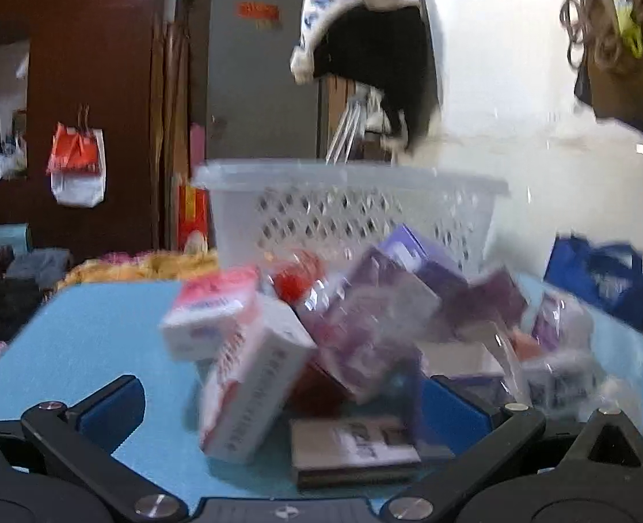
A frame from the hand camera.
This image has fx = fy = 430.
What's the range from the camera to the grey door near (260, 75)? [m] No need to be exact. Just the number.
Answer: 2.6
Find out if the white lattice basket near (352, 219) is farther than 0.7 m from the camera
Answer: Nope
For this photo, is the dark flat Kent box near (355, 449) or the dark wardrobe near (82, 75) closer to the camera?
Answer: dark flat Kent box
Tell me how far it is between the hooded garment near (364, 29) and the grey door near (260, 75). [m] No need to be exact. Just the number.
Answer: 1.4
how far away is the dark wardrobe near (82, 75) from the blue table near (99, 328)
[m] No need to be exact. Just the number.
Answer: 2.3
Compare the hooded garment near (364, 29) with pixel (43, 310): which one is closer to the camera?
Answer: pixel (43, 310)
